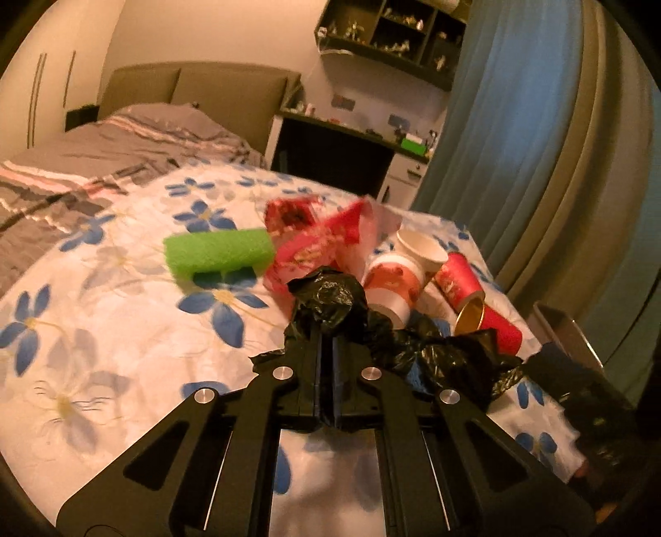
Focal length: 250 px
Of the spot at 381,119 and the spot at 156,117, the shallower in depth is the spot at 156,117.
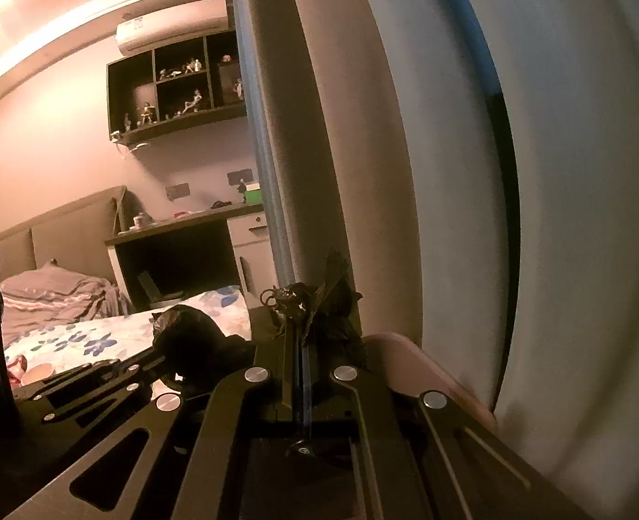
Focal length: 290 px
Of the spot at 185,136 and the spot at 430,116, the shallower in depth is the spot at 430,116.
